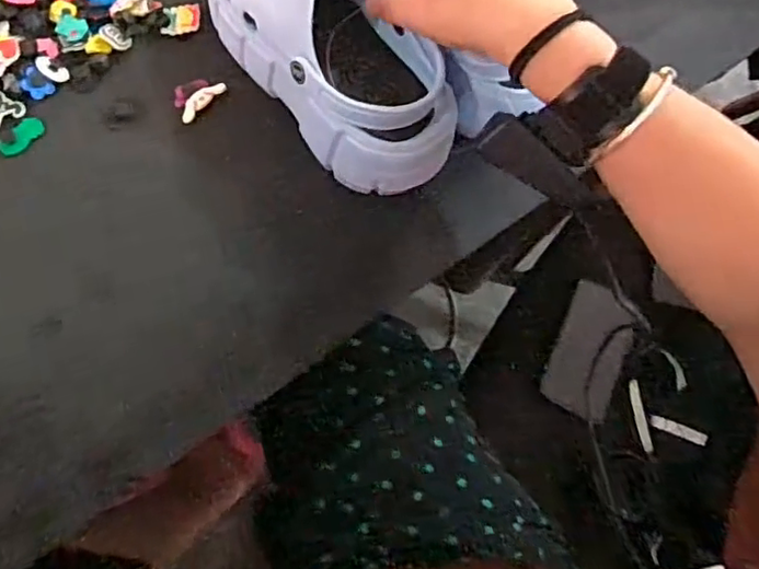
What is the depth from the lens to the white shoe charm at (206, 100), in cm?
52.5
